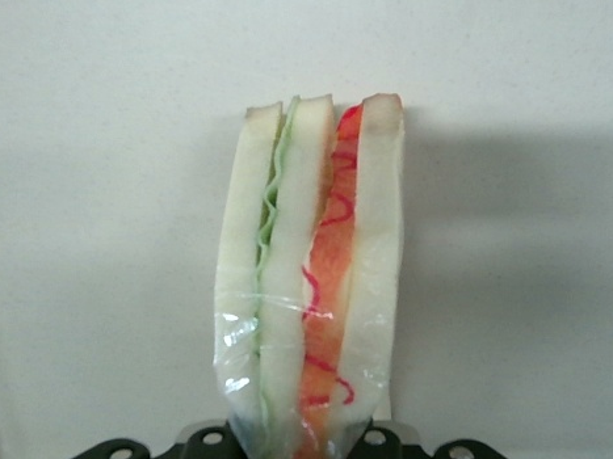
In this photo, of the point at (588, 85) and the point at (19, 97), the one closer to the camera is the point at (588, 85).
Depth comparison of the point at (352, 176) and the point at (529, 109): the farther is the point at (529, 109).
The estimated depth of the point at (373, 188) from the camera is 127 mm.
The camera depth at the point at (366, 446) is 113 mm.
As the crow flies, the point at (338, 274) to the point at (19, 97) is 146 mm.
The point at (338, 274) has a depth from the camera of 118 mm.
Taking depth into account, the point at (352, 176) and the point at (373, 188) are 7 mm apart.
